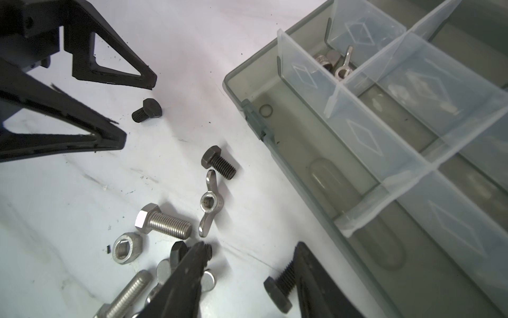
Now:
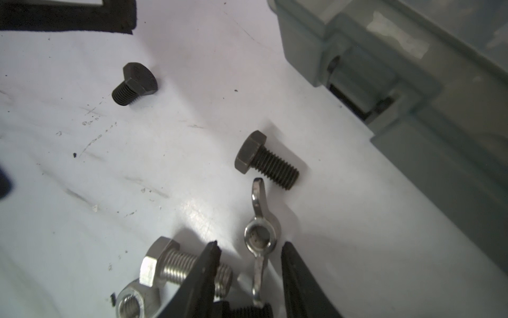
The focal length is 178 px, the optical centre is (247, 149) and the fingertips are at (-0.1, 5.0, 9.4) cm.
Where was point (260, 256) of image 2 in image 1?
[207, 212]
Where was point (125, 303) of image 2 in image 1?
[120, 244]
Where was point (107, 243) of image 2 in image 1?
[110, 211]
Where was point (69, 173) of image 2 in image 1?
[88, 163]
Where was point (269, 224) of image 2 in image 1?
[214, 195]
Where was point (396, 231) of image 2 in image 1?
[281, 204]
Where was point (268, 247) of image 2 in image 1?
[213, 209]
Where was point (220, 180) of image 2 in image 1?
[192, 173]
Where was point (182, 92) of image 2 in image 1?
[177, 119]
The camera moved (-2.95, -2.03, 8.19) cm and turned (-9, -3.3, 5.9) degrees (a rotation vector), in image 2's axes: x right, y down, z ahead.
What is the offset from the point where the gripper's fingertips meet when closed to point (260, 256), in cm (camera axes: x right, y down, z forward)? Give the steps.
Same point in image 1: (207, 212)
Lens distortion: small
With the camera's turn undone = (207, 212) rotated by (9, 3.3, -5.9) degrees = (224, 185)
Parallax in y = 185 - 256 = -71 px
Pixels from centre = 185 - 149 = 36 px
Depth = (focal length * move down - pixels from centre * move ahead) / parallax = (178 * (-2.03) - 36 * 8.19) / (-71) = (-361.34 - 294.84) / (-71) = -656.18 / (-71) = 9.2 cm
Right of the camera ≈ 0.7 cm
Down from the camera ≈ 5.2 cm
Offset = (right, down, depth) - fingertips = (0.7, 5.2, 9.2) - (-0.1, 5.0, 9.4) = (0.8, 0.2, -0.2) cm
Between the fingers? yes
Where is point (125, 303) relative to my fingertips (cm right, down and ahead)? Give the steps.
Same point in image 1: (120, 244)
Lens distortion: small
With the camera's turn undone = (120, 244) rotated by (9, 3.3, -5.9) degrees = (151, 218)
Parallax in y = 218 - 303 = -85 px
Pixels from centre = 218 - 149 = 69 px
Depth = (focal length * move down - pixels from centre * move ahead) / parallax = (178 * (-2.03) - 69 * 8.19) / (-85) = (-361.34 - 565.11) / (-85) = -926.45 / (-85) = 10.9 cm
Right of the camera ≈ -7.5 cm
Down from the camera ≈ 8.8 cm
Offset = (right, down, depth) - fingertips = (-7.5, 8.8, 10.9) - (-0.1, 5.0, 9.4) = (-7.4, 3.8, 1.5) cm
Between the fingers? no
